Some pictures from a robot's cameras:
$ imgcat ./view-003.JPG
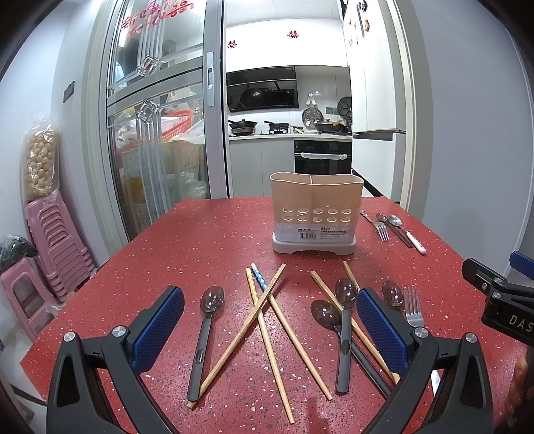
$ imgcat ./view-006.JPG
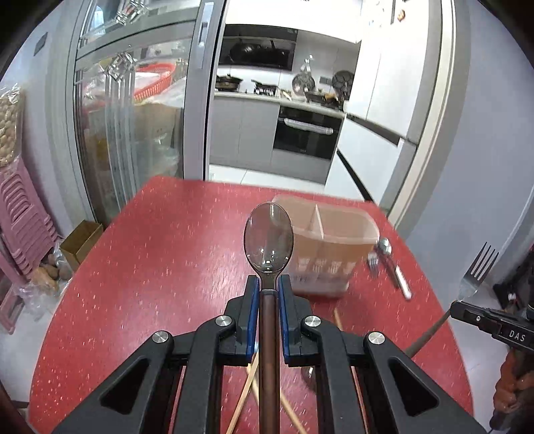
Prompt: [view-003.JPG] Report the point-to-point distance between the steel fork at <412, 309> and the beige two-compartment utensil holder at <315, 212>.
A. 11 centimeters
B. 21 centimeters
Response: B

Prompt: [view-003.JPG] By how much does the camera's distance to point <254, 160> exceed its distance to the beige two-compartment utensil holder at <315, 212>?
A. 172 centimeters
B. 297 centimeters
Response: A

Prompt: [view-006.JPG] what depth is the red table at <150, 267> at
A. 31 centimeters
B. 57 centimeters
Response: A

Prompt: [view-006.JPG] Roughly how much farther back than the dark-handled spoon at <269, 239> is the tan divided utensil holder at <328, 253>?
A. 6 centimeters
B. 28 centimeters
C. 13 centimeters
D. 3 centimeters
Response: C

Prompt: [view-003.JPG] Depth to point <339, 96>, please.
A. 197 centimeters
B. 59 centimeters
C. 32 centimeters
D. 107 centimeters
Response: A

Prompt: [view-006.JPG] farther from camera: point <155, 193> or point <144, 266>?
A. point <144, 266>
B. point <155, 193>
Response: B

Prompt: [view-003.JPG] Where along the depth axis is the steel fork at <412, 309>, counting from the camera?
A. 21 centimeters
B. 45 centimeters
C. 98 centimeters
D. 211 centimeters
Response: A

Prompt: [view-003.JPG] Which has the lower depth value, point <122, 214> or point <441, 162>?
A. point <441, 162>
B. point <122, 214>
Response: A

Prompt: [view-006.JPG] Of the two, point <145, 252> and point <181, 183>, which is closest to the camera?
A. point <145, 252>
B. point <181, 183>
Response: A

